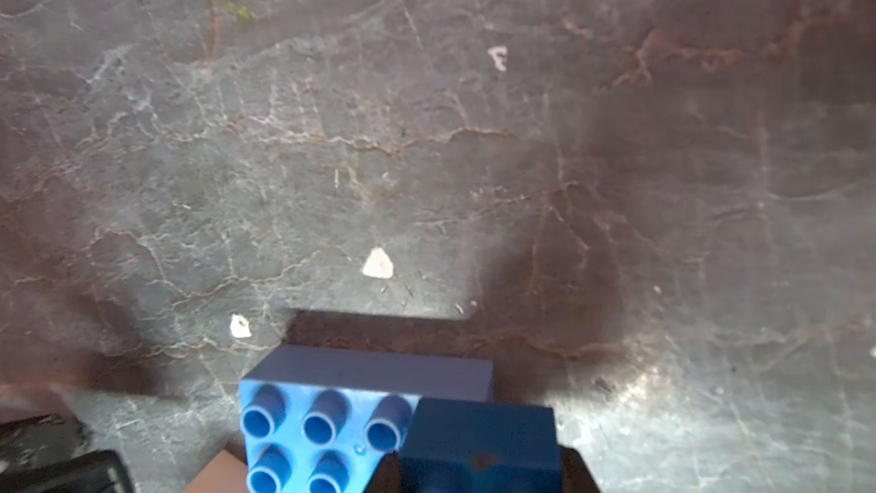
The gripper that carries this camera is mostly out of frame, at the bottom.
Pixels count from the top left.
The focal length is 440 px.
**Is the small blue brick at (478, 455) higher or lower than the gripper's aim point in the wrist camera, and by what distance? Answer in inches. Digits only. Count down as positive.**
-0.4

